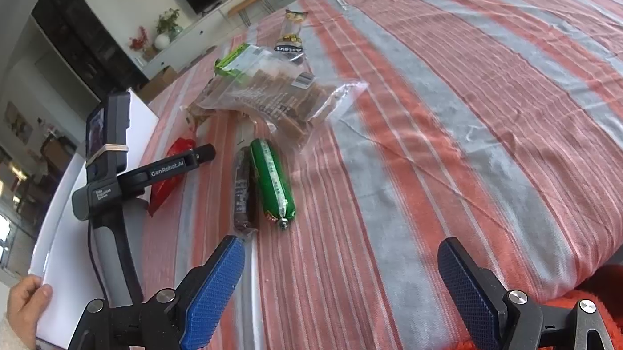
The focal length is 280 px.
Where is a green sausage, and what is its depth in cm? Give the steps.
Location: (273, 188)
Edges: (257, 187), (286, 179)
Apparent size = sqrt((286 - 257)^2 + (187 - 179)^2) = 30 px
Real size ≈ 2.3 cm
Distance = focal length * real size / apparent size = 280 * 2.3 / 30 = 21.5 cm
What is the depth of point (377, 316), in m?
0.135
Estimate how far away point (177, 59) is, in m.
2.554
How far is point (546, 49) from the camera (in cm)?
19.3
